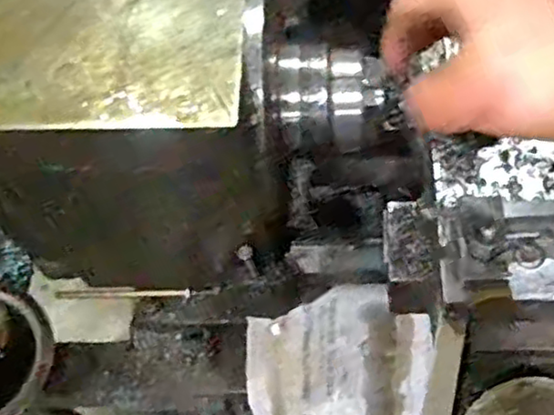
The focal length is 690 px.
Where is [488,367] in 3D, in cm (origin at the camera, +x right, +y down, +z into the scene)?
(14.1, 10.6, 43.9)

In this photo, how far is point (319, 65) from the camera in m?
0.441

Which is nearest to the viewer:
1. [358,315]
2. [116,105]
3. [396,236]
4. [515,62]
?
[515,62]

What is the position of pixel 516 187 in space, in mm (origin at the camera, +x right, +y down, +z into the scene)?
(157, -13, 440)

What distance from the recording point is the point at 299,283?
0.526 metres

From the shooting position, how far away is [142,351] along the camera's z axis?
635mm

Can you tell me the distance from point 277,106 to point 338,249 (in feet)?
0.427

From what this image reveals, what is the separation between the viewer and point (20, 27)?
42.3 cm

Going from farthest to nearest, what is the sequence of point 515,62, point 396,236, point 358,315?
point 358,315 > point 396,236 > point 515,62

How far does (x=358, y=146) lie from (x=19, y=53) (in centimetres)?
19.9

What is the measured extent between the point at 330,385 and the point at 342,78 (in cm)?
28.1

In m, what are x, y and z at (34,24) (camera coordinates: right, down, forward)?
(-0.133, -0.101, 0.425)

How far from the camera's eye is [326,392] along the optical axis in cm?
59.3

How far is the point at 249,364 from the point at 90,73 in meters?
0.297

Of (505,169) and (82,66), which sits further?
(505,169)

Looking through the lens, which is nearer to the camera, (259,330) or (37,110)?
(37,110)

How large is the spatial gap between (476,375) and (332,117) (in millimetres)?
193

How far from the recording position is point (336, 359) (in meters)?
0.585

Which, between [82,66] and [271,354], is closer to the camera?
[82,66]

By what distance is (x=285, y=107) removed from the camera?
1.427 ft

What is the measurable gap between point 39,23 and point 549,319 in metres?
0.355

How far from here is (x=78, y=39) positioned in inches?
16.40

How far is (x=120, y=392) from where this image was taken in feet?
2.045
